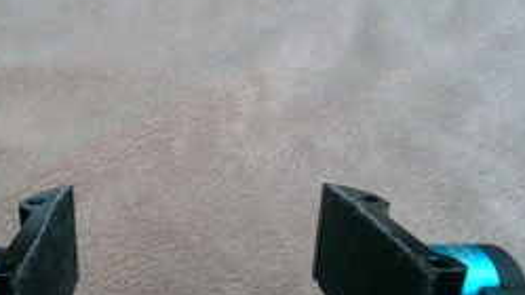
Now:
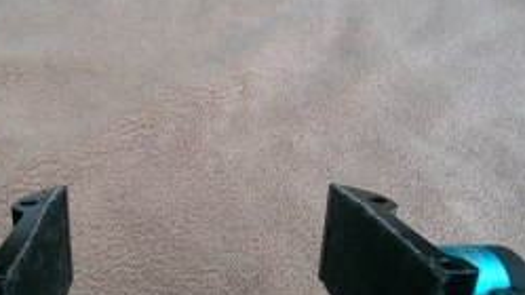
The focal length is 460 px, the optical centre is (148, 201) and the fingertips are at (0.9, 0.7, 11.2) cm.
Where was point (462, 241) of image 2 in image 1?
[492, 241]
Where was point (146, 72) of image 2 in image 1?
[158, 76]
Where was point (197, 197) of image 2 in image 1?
[216, 202]
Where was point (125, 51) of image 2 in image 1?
[136, 55]
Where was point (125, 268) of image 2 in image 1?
[143, 279]
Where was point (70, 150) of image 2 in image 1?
[83, 157]
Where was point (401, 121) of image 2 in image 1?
[428, 118]
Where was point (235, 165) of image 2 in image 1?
[255, 168]
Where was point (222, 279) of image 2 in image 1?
[247, 288]
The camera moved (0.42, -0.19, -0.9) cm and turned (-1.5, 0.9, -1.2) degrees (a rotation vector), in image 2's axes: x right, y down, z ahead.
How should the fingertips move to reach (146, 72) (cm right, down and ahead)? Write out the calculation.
In image 1: (158, 76)
Lens distortion: small
Corrected for the turn = (158, 76) rotated by (1.5, -0.9, 1.2) degrees = (154, 63)
Shift in y = 63 - 72 = -9 px, too small to triangulate
Estimated depth ~ 23.6 cm
Right of the camera = (x - centre x) * depth / focal length = (146 - 148) * 23.6 / 460 = -0.1 cm
Down from the camera = (y - centre y) * depth / focal length = (72 - 201) * 23.6 / 460 = -6.6 cm
Offset = (right, down, depth) - fingertips = (-0.1, -6.6, 23.6) - (0.9, 0.7, 11.2) = (-1.0, -7.3, 12.4) cm
Between the fingers? no
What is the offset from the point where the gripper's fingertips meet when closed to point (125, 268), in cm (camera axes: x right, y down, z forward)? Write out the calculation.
In image 1: (143, 279)
Lens distortion: small
Corrected for the turn = (143, 279) rotated by (1.5, -0.9, 1.2) degrees = (134, 266)
Shift in x = 134 - 125 = 9 px, too small to triangulate
Estimated depth ~ 17.7 cm
Right of the camera = (x - centre x) * depth / focal length = (125 - 148) * 17.7 / 460 = -0.9 cm
Down from the camera = (y - centre y) * depth / focal length = (268 - 201) * 17.7 / 460 = 2.6 cm
Offset = (right, down, depth) - fingertips = (-0.9, 2.6, 17.7) - (0.9, 0.7, 11.2) = (-1.8, 1.9, 6.5) cm
Between the fingers? no
